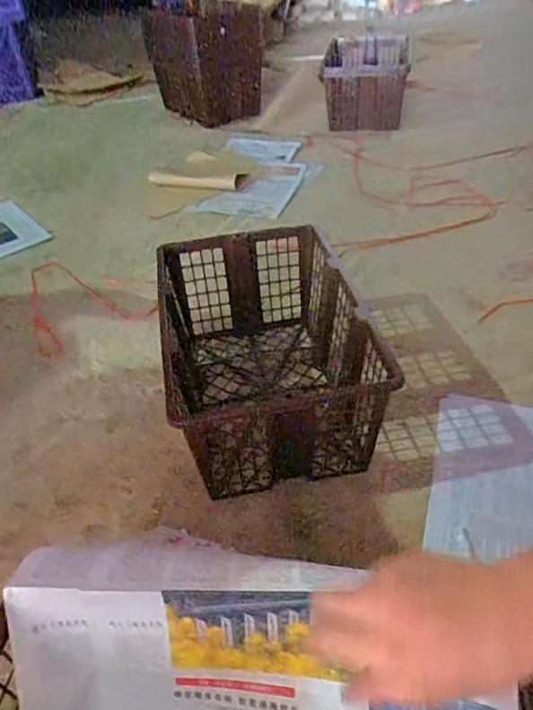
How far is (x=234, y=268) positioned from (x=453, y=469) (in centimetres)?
51.8

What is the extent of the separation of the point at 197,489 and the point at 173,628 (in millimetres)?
328

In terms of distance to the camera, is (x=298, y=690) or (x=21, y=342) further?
(x=21, y=342)

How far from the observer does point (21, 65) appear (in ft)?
7.666

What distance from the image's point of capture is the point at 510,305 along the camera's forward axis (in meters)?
1.125

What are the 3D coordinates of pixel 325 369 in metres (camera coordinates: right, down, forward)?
(0.107, 0.027, 0.984)

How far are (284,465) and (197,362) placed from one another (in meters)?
0.279

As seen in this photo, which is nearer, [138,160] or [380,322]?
[380,322]

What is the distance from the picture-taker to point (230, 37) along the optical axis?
6.015ft

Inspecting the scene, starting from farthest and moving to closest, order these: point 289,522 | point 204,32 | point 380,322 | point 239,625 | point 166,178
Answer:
1. point 204,32
2. point 166,178
3. point 380,322
4. point 289,522
5. point 239,625

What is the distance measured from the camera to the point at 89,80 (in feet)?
7.809

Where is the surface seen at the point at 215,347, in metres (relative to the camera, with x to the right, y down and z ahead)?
(-0.097, -0.015, 1.038)

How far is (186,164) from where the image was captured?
1.633m

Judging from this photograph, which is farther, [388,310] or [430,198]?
[430,198]

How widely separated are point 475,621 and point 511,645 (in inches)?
0.95

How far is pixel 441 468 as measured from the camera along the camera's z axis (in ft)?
2.717

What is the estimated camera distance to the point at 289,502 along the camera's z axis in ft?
2.591

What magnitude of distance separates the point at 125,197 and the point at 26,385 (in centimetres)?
66.4

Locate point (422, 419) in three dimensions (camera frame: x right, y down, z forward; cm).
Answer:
(25.7, 10.7, 89.1)

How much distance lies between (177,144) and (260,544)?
1251 millimetres

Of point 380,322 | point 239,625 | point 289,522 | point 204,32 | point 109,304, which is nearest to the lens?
point 239,625

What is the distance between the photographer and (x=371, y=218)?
155.7 centimetres

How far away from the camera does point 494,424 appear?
87.5 cm
